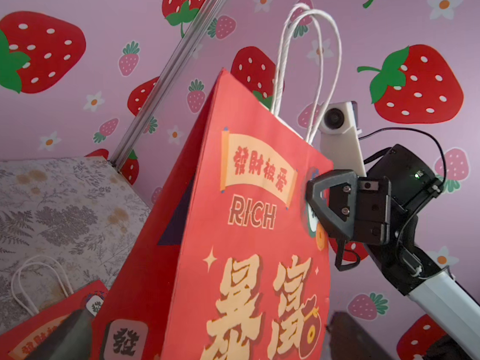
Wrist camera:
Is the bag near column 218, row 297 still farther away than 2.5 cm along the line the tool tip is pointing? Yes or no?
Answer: Yes
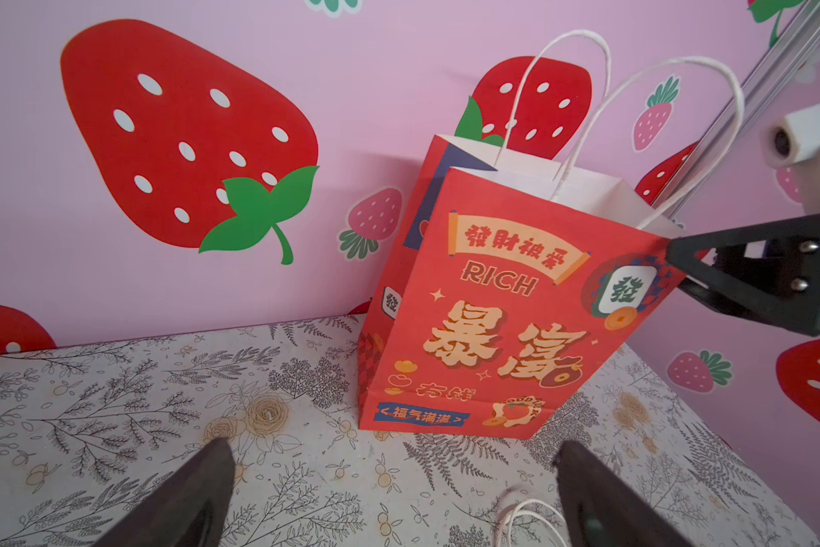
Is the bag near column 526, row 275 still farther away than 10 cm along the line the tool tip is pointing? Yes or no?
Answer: Yes
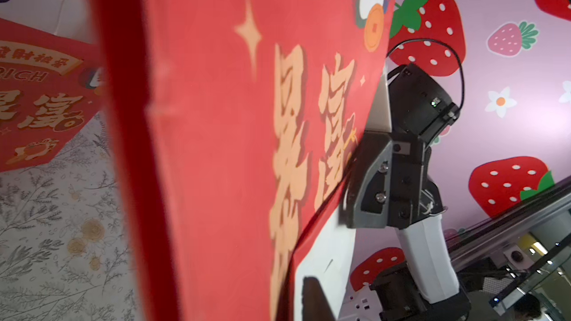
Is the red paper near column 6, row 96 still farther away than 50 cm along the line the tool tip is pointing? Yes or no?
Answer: No
